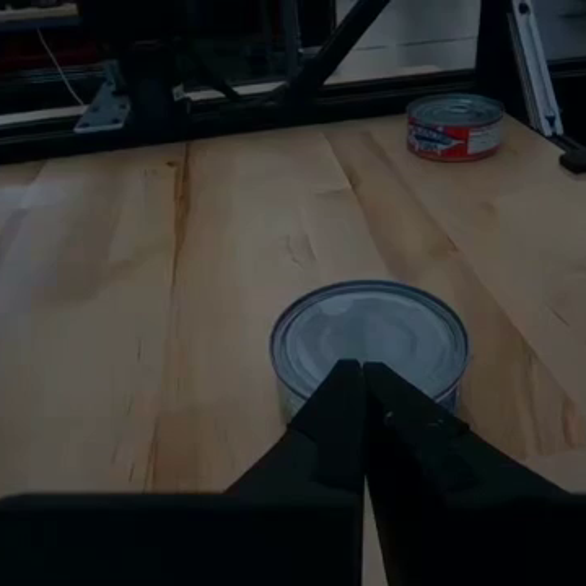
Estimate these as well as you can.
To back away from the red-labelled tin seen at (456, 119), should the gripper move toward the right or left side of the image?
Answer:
left
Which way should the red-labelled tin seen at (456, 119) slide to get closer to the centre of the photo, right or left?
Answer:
left
